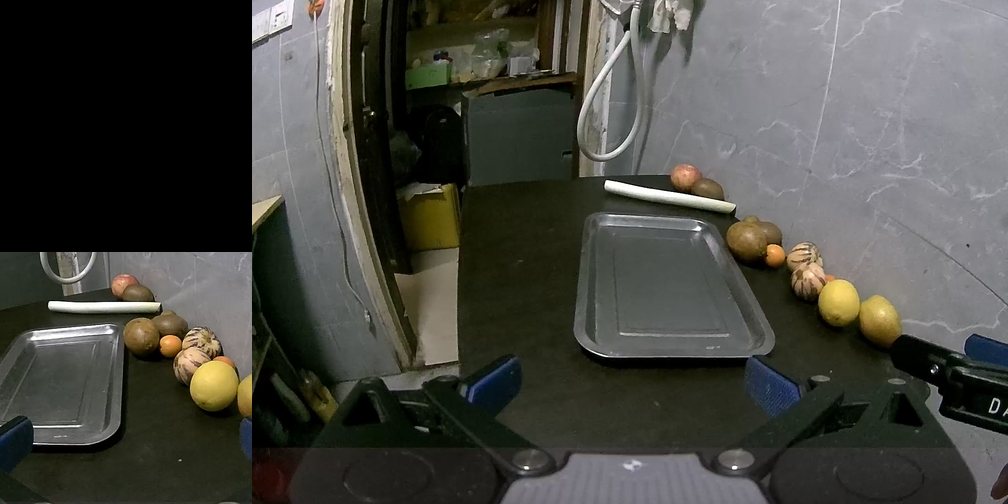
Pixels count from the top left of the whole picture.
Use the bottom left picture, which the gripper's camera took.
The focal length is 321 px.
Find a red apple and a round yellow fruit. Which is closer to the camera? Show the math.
Red apple: at (123, 281), depth: about 72.2 cm
Round yellow fruit: at (214, 385), depth: about 35.0 cm
Compare the depths: 35.0 < 72.2
Closer to the camera: round yellow fruit
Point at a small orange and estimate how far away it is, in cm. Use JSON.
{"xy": [170, 344], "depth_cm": 48.1}
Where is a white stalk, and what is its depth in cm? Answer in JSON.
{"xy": [105, 305], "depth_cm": 66.6}
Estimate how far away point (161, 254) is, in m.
0.589
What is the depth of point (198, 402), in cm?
36.0
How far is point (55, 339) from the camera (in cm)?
58.3
